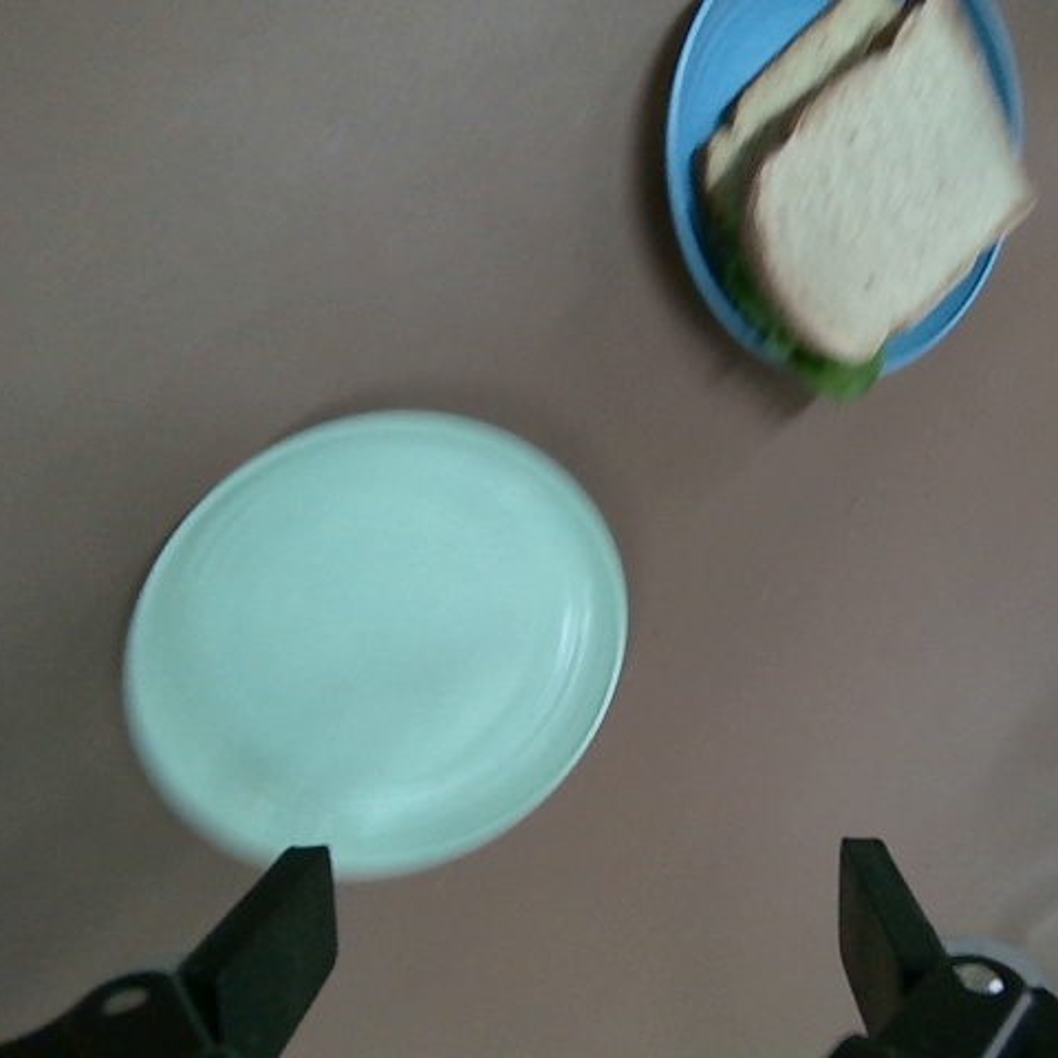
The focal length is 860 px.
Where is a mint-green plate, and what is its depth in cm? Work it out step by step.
Location: (378, 644)
Opposite edges: (128, 644), (622, 644)
Apparent span = 622 − 128 = 494 px
Physical span ≈ 20.3 cm
Distance from the camera = focal length × physical span ÷ apparent span = 860 × 20.3 ÷ 494 = 35.3 cm
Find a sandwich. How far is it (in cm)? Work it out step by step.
Location: (862, 175)
Opposite edges: (741, 310), (978, 49)
Apparent span = √((978 − 741)² + (310 − 49)²) = 353 px
Physical span ≈ 14.6 cm
Distance from the camera = focal length × physical span ÷ apparent span = 860 × 14.6 ÷ 353 = 35.6 cm
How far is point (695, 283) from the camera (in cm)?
39.9
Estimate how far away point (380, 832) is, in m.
0.381
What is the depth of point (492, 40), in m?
0.336
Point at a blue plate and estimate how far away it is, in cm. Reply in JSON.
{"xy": [735, 34], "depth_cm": 37.2}
